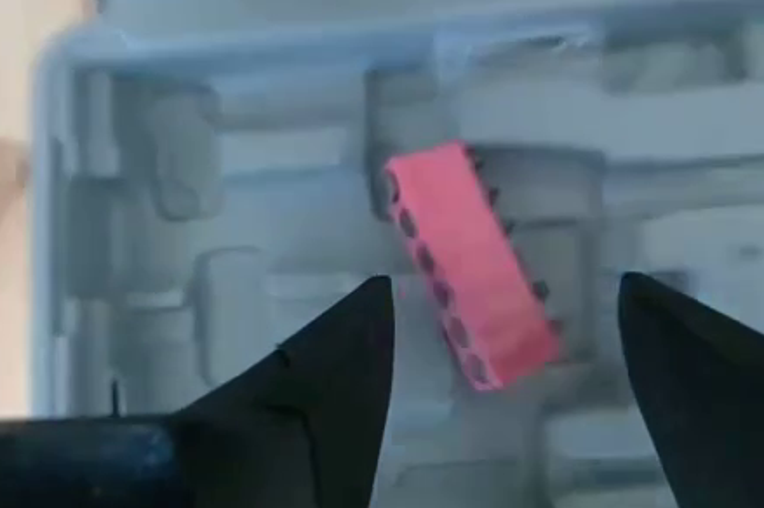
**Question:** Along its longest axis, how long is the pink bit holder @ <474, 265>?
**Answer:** 4.8 centimeters or so.

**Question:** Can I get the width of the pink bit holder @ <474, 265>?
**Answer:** Probably around 1.8 centimeters.

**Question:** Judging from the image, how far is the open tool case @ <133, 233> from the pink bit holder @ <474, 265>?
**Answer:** It's about 7.8 centimeters.

